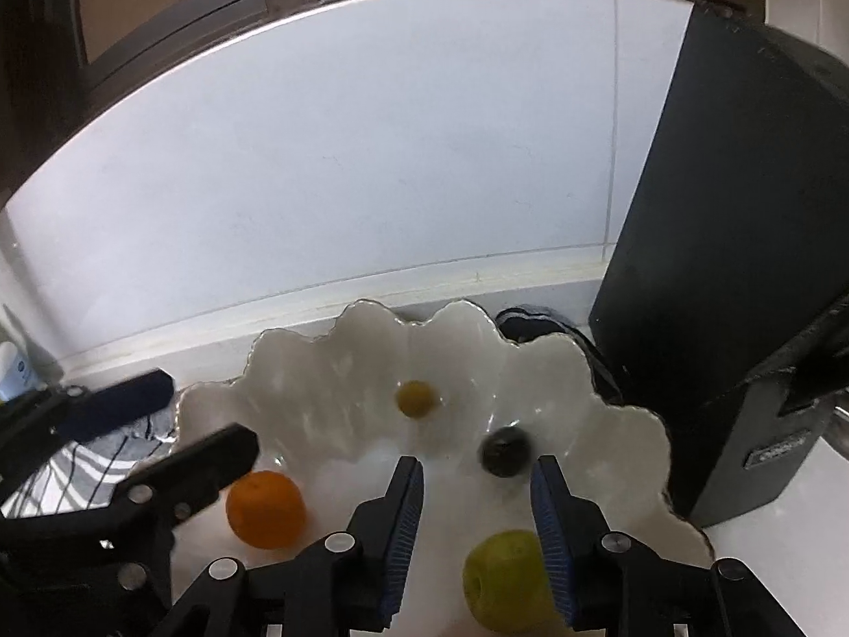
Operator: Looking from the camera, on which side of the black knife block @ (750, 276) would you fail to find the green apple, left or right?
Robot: Right
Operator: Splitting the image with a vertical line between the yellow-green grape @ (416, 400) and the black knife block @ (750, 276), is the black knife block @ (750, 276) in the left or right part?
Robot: Right
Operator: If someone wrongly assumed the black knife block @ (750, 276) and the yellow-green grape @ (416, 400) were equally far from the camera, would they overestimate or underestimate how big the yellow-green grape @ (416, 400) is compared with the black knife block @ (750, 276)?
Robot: Underestimate
